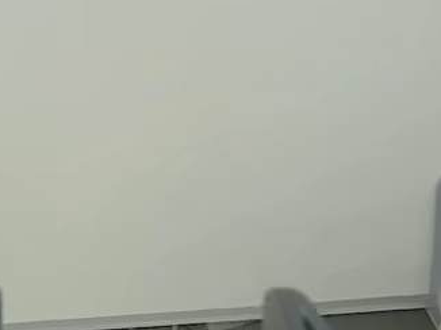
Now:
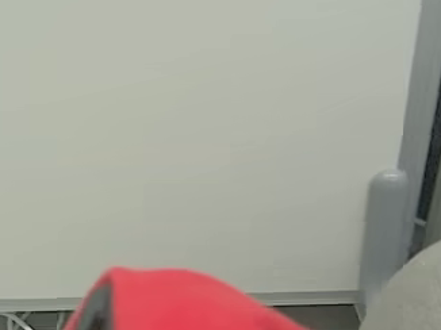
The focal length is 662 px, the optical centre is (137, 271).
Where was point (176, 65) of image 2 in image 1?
[237, 80]
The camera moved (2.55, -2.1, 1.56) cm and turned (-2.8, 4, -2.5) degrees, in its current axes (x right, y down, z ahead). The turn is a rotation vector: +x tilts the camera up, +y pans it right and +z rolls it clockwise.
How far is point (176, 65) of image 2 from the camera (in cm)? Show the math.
Match in image 1: (237, 80)
Lens distortion: small
With the camera's turn undone = (237, 80) rotated by (2.8, -4, 2.5) degrees = (200, 50)
Shift in x = 200 - 176 = 24 px
Pixels from centre = 200 - 137 = 63 px
Depth = (focal length · move right - pixels from centre · move ahead) / shift = (662 · 2.55 - 63 · 1.56) / 24 = (1688.1 - 98.28) / 24 = 1589.82 / 24 = 66.2 cm
